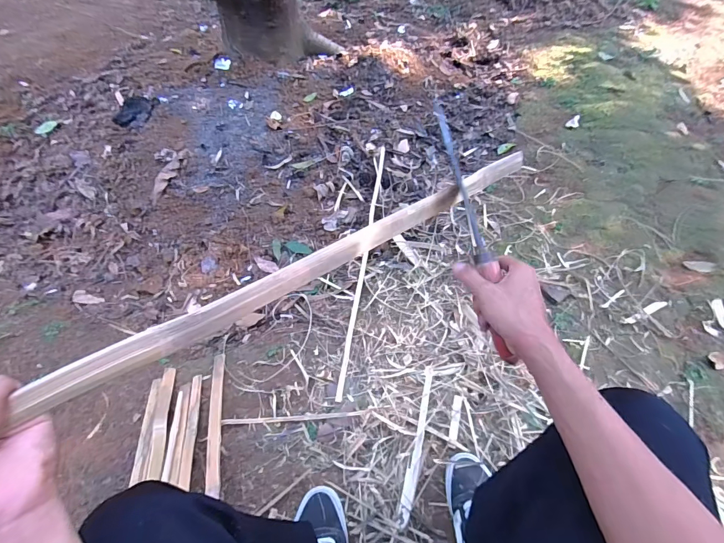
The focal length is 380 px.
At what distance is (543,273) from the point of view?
39.21 inches

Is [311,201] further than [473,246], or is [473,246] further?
[311,201]

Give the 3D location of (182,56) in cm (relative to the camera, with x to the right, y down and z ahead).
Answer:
(-87.6, -104.8, 183.9)

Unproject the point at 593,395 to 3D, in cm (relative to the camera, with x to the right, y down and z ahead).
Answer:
(21.5, 11.6, 35.1)

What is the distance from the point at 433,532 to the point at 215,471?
16.67 inches

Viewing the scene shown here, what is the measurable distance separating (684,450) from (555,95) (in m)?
1.56

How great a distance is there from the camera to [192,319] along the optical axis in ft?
1.09

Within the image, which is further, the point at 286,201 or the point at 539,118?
the point at 539,118

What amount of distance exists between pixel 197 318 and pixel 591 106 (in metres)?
1.67

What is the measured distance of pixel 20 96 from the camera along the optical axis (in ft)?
5.44

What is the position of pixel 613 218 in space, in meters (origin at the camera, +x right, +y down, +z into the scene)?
(0.729, -0.154, 1.094)

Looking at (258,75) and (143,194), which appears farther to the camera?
(258,75)

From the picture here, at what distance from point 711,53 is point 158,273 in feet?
8.68

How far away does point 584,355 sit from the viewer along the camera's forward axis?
35.05 inches

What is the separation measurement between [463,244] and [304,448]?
2.202 feet

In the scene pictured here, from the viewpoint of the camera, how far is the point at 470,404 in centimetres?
82.5

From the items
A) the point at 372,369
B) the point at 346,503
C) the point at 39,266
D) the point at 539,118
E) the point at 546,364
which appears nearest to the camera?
the point at 546,364

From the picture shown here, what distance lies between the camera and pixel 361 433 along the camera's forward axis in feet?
2.62

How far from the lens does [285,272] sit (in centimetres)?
38.1

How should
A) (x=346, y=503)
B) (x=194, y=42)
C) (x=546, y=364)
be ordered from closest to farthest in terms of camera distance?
(x=546, y=364)
(x=346, y=503)
(x=194, y=42)

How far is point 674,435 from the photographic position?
0.37 meters

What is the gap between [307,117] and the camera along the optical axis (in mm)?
1431

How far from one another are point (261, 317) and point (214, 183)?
0.52 m
